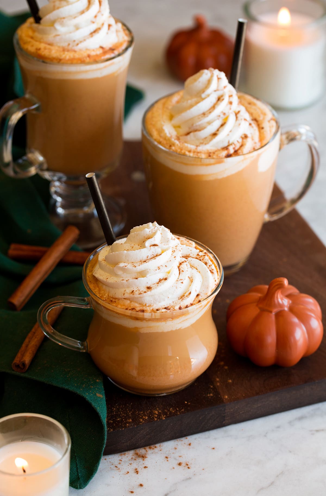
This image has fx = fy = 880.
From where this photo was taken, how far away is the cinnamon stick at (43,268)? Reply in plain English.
Estimated at 59.5 centimeters.

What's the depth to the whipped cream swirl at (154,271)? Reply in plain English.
It's roughly 49.4 centimeters from the lens.

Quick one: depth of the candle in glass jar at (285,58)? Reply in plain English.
I'd say 81.7 centimeters.

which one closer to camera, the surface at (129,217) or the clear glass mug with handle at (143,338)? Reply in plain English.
The clear glass mug with handle at (143,338).

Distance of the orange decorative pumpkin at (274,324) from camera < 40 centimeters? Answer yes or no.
no

